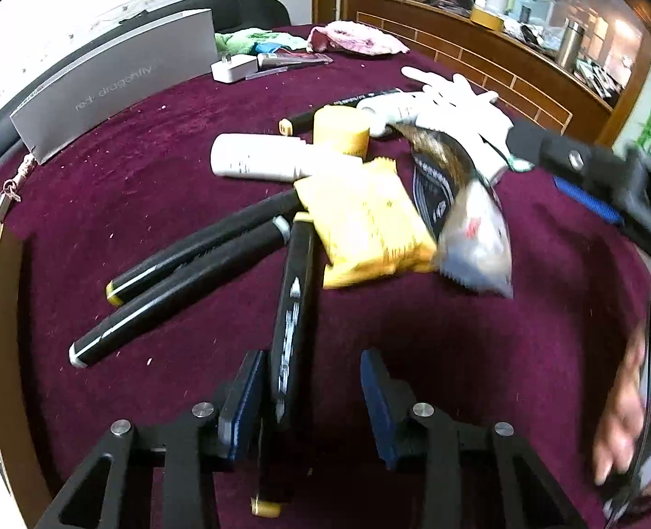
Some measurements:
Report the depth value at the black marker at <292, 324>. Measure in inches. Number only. 4.5
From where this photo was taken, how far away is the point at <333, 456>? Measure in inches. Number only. 3.9
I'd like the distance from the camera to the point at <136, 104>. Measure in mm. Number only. 257
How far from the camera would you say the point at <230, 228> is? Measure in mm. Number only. 144
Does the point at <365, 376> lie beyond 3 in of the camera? yes
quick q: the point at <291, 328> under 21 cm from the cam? yes
